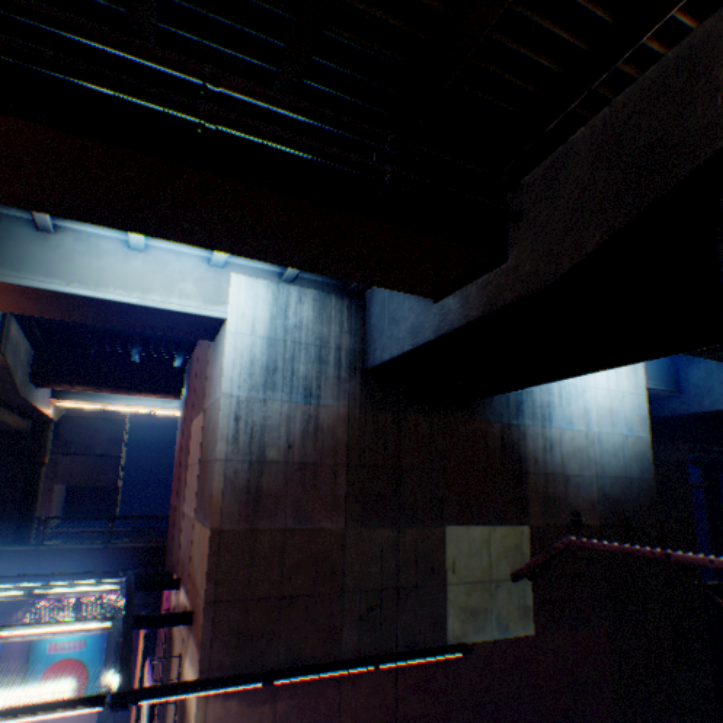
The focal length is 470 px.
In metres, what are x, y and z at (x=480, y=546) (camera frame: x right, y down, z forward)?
(3.33, 5.21, 12.84)

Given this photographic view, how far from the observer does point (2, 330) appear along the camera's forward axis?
14827 mm

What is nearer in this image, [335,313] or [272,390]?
[272,390]

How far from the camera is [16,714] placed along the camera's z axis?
6490mm

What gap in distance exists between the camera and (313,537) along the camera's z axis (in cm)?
1084

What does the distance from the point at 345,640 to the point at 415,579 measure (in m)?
2.31

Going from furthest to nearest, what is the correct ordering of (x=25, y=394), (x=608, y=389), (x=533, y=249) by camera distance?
(x=25, y=394) > (x=608, y=389) > (x=533, y=249)

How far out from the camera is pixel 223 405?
1063cm

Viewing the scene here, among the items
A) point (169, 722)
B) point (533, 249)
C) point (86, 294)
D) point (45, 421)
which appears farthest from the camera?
point (45, 421)

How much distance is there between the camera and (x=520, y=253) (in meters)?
7.72

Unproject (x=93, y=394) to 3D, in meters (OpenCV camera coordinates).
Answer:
(-14.11, 1.80, 24.06)

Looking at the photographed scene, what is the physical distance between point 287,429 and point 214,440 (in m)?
1.72

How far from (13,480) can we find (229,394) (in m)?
22.6

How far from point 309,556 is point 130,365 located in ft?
45.2

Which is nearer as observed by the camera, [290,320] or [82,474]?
[290,320]

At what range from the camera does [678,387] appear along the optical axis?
18.5 meters

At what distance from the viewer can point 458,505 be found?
505 inches

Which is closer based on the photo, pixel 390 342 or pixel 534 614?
pixel 390 342

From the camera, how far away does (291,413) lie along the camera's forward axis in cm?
1130

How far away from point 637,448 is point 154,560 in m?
19.8

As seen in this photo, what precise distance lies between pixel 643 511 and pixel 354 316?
12298mm

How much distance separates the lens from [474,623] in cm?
1222

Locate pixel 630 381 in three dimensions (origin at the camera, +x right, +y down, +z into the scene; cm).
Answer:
(977, 79, 1719)
